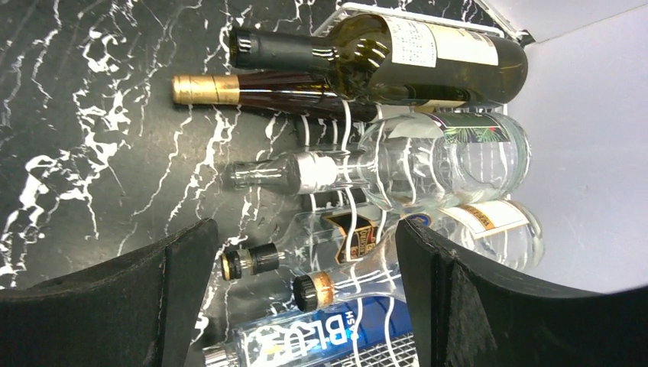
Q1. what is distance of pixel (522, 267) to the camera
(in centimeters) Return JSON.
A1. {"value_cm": 32.6}

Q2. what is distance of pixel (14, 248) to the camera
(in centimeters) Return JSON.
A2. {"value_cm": 29.7}

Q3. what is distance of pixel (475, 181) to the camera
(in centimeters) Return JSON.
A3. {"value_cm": 29.6}

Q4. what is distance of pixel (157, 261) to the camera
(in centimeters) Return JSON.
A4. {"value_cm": 9.2}

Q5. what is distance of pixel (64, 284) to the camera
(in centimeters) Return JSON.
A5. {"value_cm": 7.4}

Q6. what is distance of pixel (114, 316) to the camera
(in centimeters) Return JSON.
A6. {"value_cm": 7.2}

